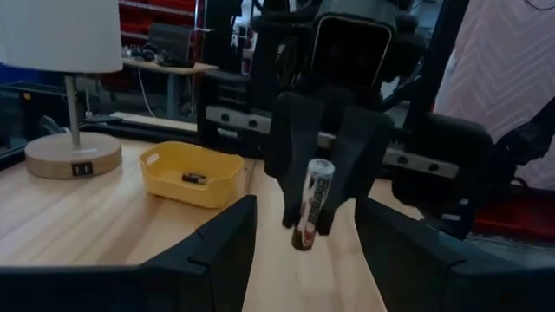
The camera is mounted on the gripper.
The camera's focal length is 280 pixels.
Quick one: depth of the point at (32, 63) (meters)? 0.382 m
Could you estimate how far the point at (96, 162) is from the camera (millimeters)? 468 mm
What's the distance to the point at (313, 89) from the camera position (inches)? 7.6 in
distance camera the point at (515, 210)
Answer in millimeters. 1520 mm
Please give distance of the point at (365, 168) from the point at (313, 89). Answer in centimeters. 6.6 cm
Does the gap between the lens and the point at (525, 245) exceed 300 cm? nope
